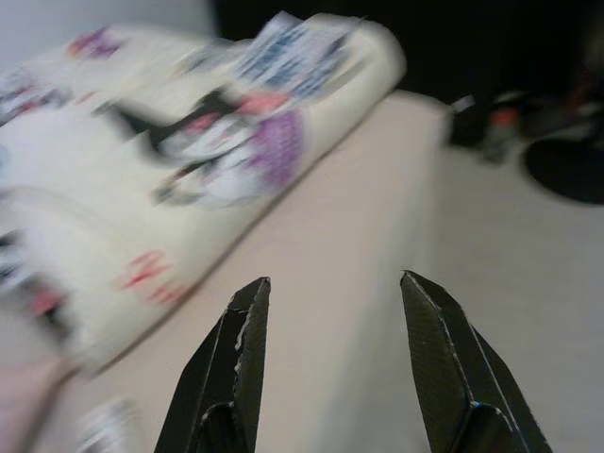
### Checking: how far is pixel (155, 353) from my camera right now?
42.6 centimetres

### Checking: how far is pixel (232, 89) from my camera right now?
61.2 centimetres

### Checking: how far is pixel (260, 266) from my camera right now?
49.1 centimetres

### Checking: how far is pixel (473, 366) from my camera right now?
7.3 centimetres

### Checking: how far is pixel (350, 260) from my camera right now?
48.3 centimetres

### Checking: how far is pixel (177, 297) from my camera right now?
46.5 centimetres

